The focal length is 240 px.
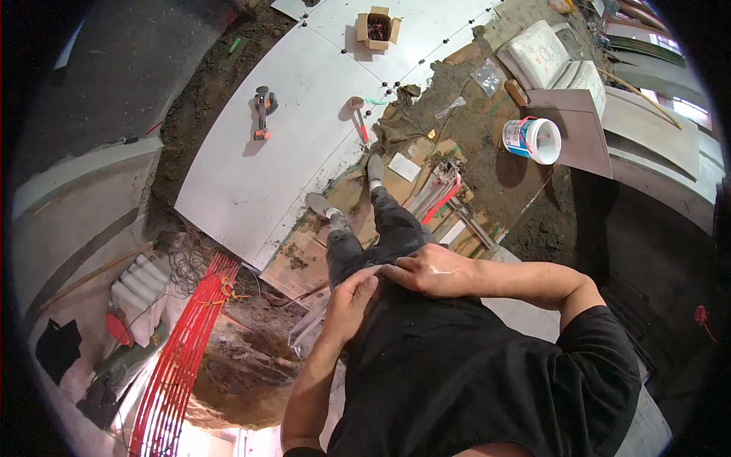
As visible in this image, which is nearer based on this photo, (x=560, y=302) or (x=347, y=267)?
(x=560, y=302)

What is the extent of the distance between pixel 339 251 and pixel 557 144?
70.15 inches

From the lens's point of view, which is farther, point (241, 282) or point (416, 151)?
point (241, 282)

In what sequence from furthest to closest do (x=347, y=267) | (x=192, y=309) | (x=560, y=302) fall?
(x=192, y=309), (x=347, y=267), (x=560, y=302)

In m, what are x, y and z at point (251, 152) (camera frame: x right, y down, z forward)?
(-0.745, -0.537, 1.273)

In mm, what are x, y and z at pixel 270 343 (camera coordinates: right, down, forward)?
(-1062, 1122, 2168)

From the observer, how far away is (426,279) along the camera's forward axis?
0.346m

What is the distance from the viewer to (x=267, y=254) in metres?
1.626

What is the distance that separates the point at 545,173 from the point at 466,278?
235.7 centimetres

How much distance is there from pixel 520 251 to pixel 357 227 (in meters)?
1.740

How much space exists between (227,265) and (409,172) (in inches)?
62.26

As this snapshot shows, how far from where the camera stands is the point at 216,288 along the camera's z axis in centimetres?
164.5

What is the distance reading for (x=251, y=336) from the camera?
2.121 m

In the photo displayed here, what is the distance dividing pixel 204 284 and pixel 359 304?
1.793m

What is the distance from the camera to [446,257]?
364 millimetres

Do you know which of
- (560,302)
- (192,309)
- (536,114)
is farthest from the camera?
(536,114)

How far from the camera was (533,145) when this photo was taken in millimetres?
1263

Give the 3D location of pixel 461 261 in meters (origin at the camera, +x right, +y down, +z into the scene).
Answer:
(0.149, 0.038, 0.364)

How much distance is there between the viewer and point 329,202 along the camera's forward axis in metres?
1.512

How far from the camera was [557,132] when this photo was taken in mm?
1224

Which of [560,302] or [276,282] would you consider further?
[276,282]

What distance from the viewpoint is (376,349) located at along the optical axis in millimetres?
339

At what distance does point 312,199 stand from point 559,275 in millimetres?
1410
